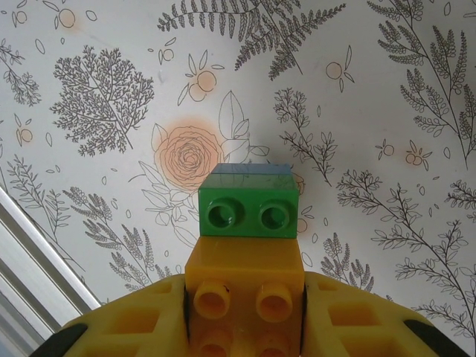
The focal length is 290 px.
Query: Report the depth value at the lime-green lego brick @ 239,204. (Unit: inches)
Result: Approximately 3.6 inches.
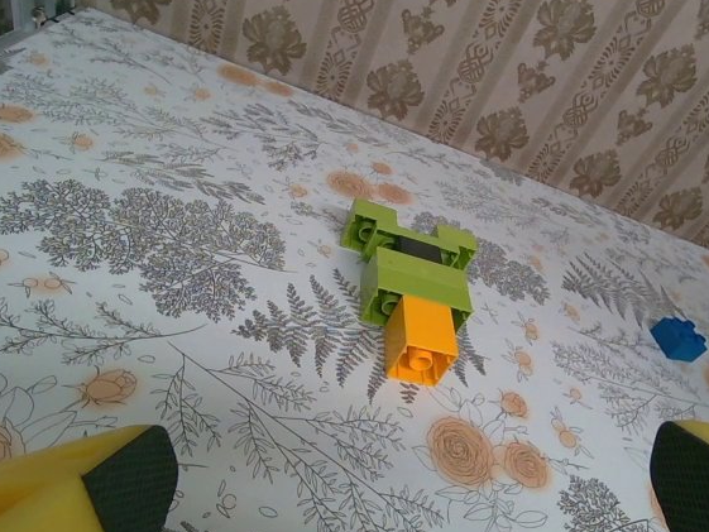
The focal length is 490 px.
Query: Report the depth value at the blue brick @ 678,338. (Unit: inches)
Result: Approximately 16.4 inches.
